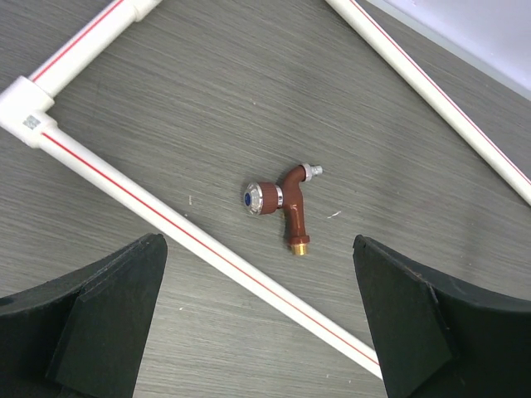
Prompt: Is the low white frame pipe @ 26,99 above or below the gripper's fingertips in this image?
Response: Above

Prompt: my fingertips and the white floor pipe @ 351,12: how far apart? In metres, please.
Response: About 0.433 m

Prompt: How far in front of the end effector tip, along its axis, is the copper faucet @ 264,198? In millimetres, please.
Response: About 150 mm

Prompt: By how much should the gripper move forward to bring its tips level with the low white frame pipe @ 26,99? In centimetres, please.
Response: About 18.0 cm

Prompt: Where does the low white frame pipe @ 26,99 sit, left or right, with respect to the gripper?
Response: Left

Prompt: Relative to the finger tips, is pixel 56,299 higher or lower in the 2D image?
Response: Lower

